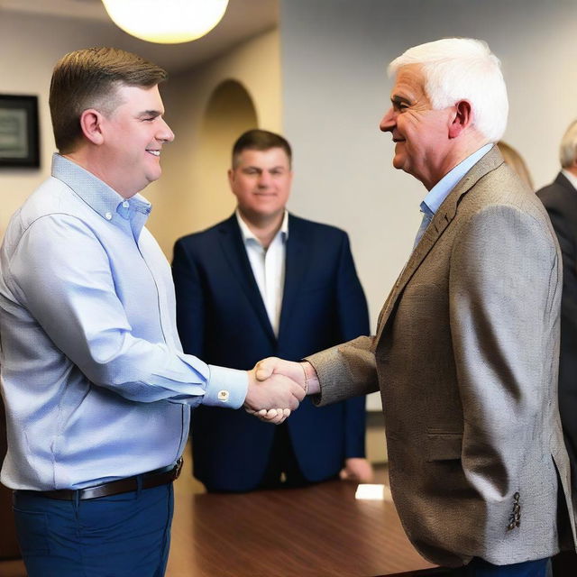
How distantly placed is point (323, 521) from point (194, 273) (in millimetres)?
1033

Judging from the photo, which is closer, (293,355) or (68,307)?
(68,307)

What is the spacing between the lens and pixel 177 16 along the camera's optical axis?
3340mm

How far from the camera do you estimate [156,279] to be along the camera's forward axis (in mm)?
2004

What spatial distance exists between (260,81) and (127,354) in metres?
3.53

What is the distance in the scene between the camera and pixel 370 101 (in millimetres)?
4957

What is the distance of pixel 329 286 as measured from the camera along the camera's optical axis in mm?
3619

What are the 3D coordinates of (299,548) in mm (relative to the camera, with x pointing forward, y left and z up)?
(2764, -33, -754)

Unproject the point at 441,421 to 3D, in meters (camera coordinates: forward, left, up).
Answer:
(1.89, -0.30, -0.26)

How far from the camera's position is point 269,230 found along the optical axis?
3.67 m

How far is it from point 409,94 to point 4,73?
4.10m

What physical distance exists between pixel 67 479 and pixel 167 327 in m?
0.38

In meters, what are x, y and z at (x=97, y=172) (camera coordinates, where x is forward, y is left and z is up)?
(1.96, 0.39, 0.24)

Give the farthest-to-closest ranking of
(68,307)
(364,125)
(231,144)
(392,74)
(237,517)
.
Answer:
(231,144) → (364,125) → (237,517) → (392,74) → (68,307)

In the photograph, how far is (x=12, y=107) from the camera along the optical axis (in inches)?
220

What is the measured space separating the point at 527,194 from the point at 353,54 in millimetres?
3215

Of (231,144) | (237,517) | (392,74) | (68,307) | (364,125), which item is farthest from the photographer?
(231,144)

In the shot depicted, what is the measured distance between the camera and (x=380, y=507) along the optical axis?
3.18 meters

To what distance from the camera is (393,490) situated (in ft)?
6.61

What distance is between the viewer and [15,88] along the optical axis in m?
5.62

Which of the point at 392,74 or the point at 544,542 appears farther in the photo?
the point at 392,74

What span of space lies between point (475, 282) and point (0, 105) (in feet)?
14.6
